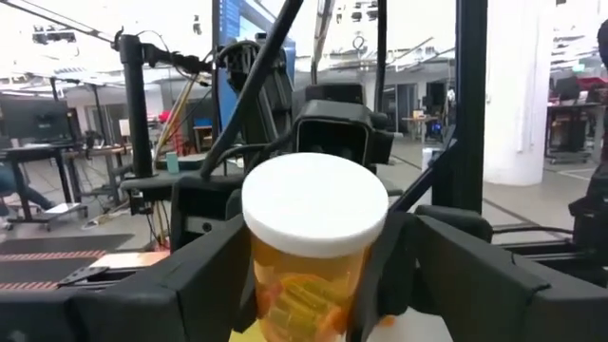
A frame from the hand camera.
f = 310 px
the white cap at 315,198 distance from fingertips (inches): 1
